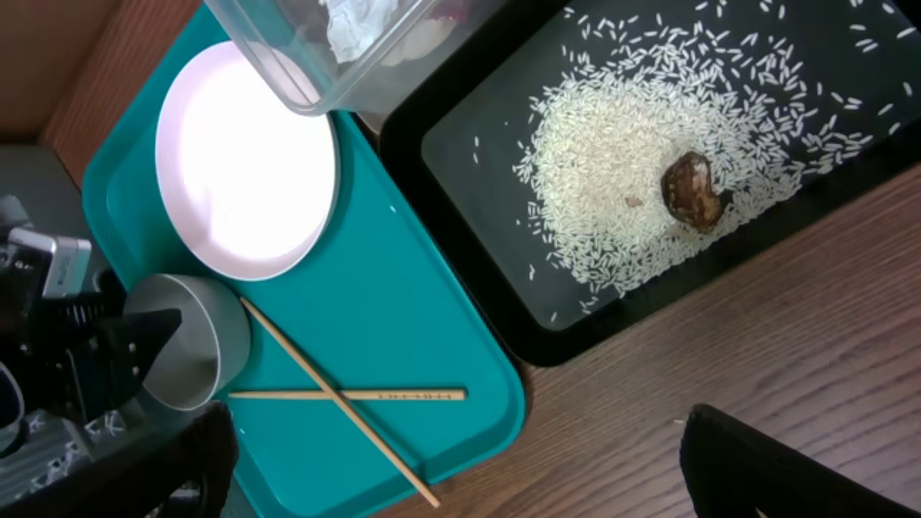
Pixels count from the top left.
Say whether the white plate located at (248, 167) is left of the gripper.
Yes.
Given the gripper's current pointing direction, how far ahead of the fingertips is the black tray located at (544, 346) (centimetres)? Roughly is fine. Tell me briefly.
Around 19 centimeters forward.
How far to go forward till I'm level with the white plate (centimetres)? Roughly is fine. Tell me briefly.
31 centimeters forward.
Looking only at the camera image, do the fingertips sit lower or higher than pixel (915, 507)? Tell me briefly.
In the camera image, the fingertips appear higher than pixel (915, 507).
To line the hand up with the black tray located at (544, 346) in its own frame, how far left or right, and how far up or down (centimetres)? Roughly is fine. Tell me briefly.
Shift 6 centimeters right and 11 centimeters down.
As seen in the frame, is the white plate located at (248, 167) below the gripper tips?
No.
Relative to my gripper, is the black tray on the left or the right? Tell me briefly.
It's right for the black tray.
